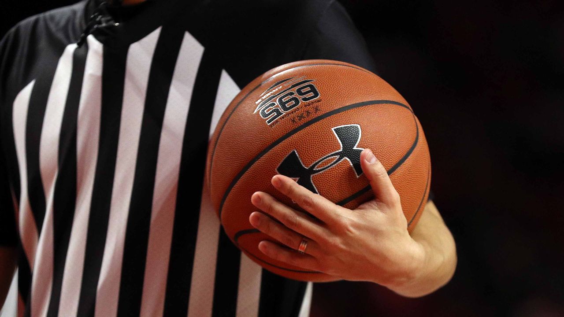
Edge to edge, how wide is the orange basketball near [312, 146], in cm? 23.5
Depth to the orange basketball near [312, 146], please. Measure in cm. 70.8
